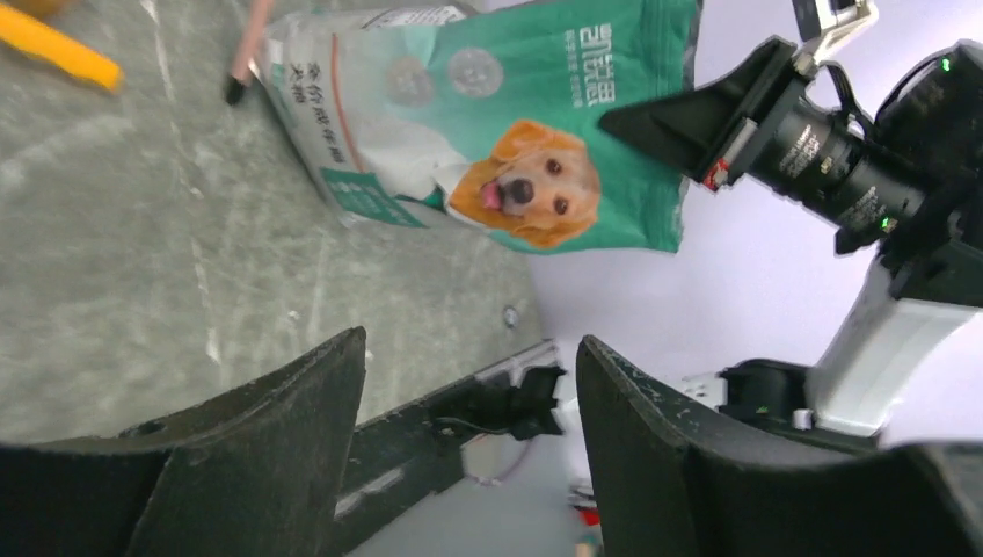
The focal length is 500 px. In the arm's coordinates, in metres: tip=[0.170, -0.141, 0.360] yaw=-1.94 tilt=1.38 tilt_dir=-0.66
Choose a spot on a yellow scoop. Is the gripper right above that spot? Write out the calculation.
Yellow scoop: at (29, 35)
Where the gripper would land: (49, 398)
Offset right in the picture ≈ -0.076 m
Offset up in the picture ≈ 0.226 m
Picture right, in the arm's axes = (cos(yaw), sin(yaw)) = (cos(-1.94), sin(-1.94)) = (-0.361, -0.933)
Picture up, in the arm's axes = (-sin(yaw), cos(yaw)) = (0.933, -0.361)
Move = offset right × picture right + offset up × picture up = -0.076 × (-0.361, -0.933) + 0.226 × (0.933, -0.361) = (0.238, -0.011) m
Goal = tip + move = (0.170, -0.141) + (0.238, -0.011) = (0.408, -0.152) m
Distance to move = √(0.238² + (-0.011)²) = 0.238 m
Lined up (within 0.02 m)? 0.238 ≥ 0.02, so no
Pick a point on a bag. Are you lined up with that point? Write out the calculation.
Bag: at (442, 105)
Where the gripper would land: (49, 398)
Offset right in the picture ≈ 0.143 m
Offset up in the picture ≈ 0.242 m
Picture right, in the arm's axes = (cos(yaw), sin(yaw)) = (cos(-1.94), sin(-1.94)) = (-0.361, -0.933)
Picture up, in the arm's axes = (-sin(yaw), cos(yaw)) = (0.933, -0.361)
Move = offset right × picture right + offset up × picture up = 0.143 × (-0.361, -0.933) + 0.242 × (0.933, -0.361) = (0.174, -0.221) m
Goal = tip + move = (0.170, -0.141) + (0.174, -0.221) = (0.344, -0.362) m
Distance to move = √(0.174² + (-0.221)²) = 0.281 m
Lined up (within 0.02 m)? 0.281 ≥ 0.02, so no
